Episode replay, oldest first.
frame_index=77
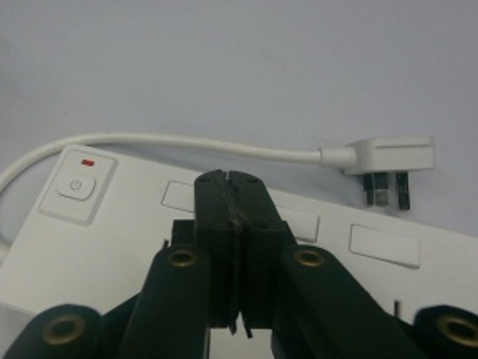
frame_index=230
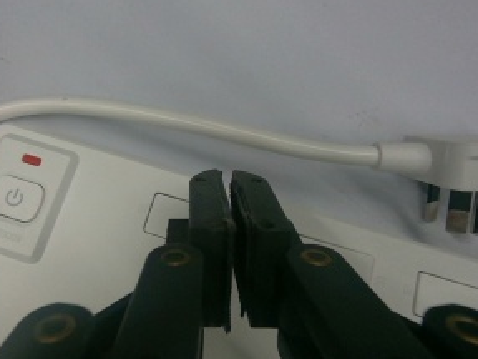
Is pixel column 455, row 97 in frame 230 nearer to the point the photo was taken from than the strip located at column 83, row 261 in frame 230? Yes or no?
no

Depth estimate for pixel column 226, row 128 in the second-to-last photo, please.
roughly 22.5 cm

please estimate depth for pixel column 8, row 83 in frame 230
roughly 14.6 cm

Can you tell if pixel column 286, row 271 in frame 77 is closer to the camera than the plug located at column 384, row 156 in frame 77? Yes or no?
yes

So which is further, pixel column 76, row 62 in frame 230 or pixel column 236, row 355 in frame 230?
pixel column 76, row 62 in frame 230

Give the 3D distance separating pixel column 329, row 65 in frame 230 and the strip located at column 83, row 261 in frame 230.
roughly 13.0 cm

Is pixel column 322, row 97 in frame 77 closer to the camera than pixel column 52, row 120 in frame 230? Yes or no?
no

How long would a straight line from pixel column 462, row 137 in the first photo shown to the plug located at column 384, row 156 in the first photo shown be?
roughly 8.1 cm

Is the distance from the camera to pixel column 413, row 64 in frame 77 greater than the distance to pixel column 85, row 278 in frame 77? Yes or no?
yes

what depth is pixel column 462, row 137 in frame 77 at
roughly 23.2 cm

